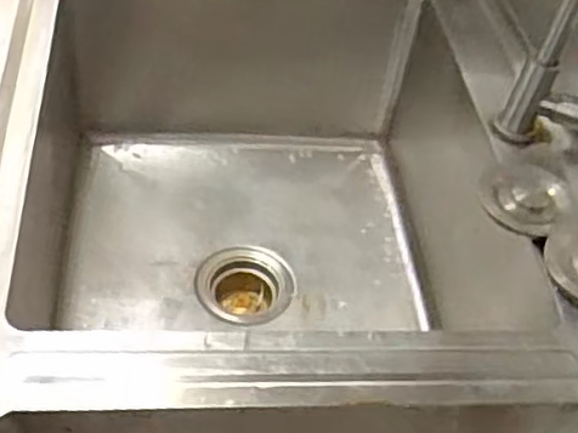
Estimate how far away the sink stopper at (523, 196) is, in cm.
65.7
